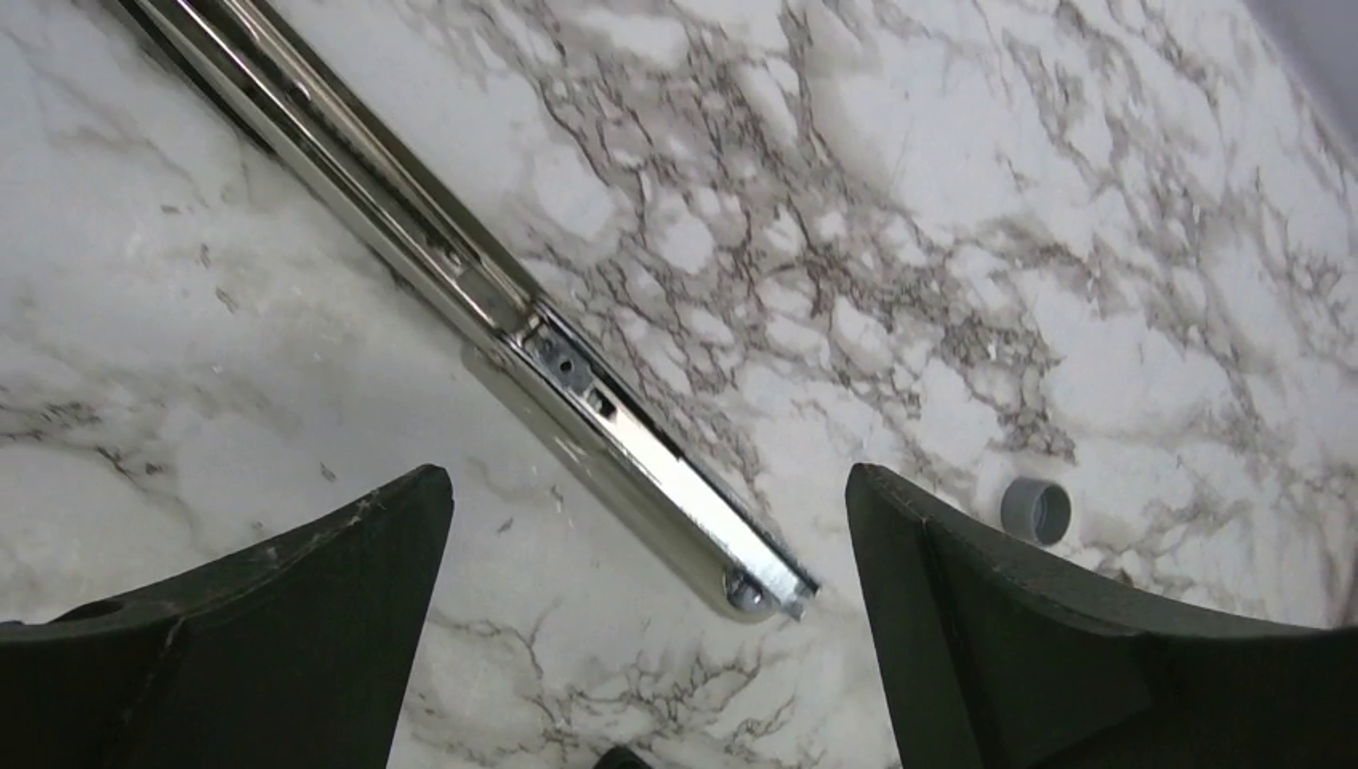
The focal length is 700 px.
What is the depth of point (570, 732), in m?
0.238
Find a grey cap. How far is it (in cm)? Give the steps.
Location: (1035, 505)
Opposite edges: (1003, 500), (1068, 519)
Span in pixels = √((1068 − 1003)² + (519 − 500)²) = 68 px
True span ≈ 3.3 cm
Distance from the camera = focal length × true span ÷ span in pixels = 700 × 3.3 ÷ 68 = 34.0 cm
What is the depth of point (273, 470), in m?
0.193
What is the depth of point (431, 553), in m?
0.137
